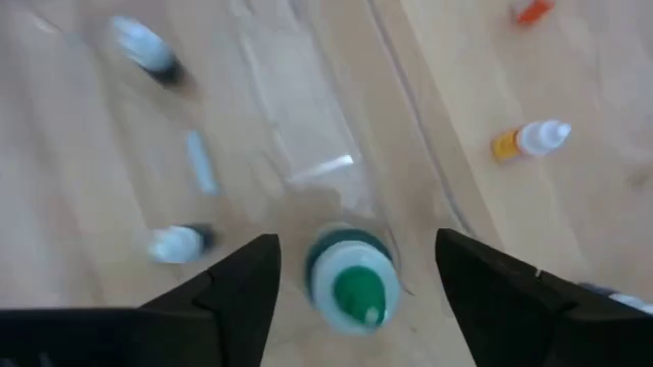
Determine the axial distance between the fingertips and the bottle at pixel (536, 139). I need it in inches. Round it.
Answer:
3
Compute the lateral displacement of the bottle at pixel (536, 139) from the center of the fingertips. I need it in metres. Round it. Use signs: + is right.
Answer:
+0.10
